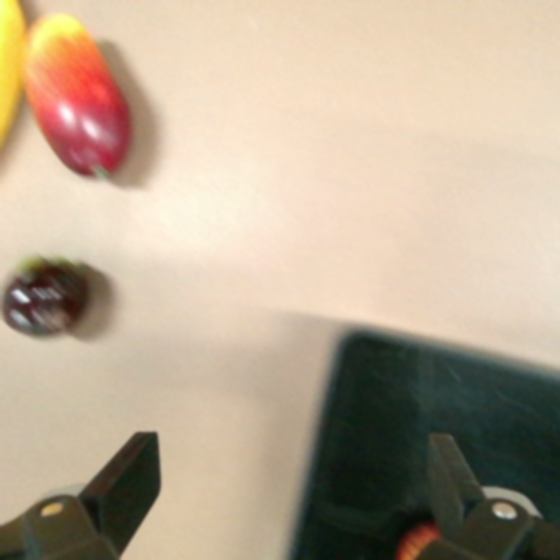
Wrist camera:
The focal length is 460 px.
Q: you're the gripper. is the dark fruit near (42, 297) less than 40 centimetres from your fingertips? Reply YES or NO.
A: YES
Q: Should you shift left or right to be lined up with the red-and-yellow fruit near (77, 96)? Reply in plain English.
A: left
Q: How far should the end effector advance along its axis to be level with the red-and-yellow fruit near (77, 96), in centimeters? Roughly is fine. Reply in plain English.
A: 17 centimetres in the pointing direction.
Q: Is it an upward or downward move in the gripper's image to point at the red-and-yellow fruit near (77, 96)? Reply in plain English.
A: Go up.
